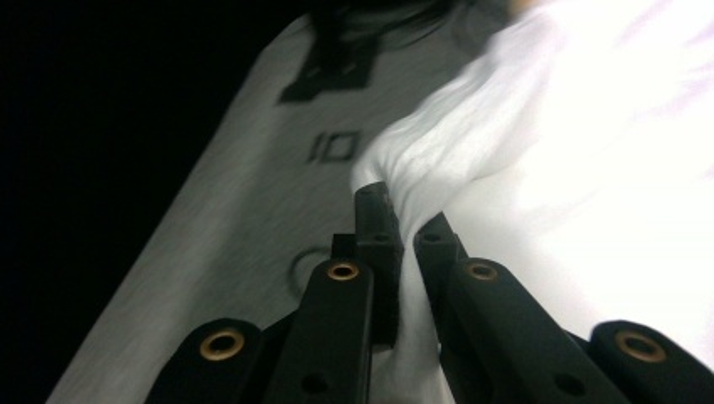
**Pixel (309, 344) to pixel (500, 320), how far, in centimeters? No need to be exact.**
About 3 cm apart.

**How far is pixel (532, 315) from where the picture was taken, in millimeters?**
The camera is 61 mm from pixel (532, 315).

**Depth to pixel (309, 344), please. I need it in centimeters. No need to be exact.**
Estimated at 5 cm.

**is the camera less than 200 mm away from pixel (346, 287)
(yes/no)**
yes

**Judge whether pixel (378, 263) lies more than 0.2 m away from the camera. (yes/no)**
no

